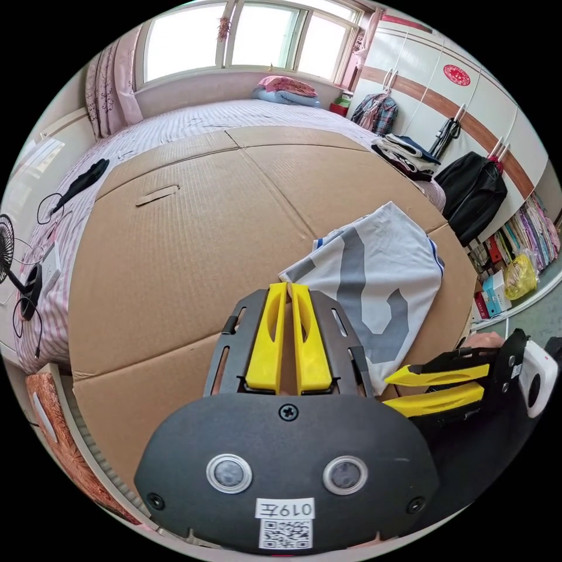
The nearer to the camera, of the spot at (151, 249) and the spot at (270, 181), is the spot at (151, 249).
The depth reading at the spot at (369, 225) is 263 millimetres.
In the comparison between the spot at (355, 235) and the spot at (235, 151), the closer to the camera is the spot at (355, 235).
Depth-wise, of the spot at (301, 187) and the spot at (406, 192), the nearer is the spot at (301, 187).
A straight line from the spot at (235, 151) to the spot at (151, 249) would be 390 millimetres long.
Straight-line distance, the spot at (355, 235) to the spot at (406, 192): 495 millimetres.
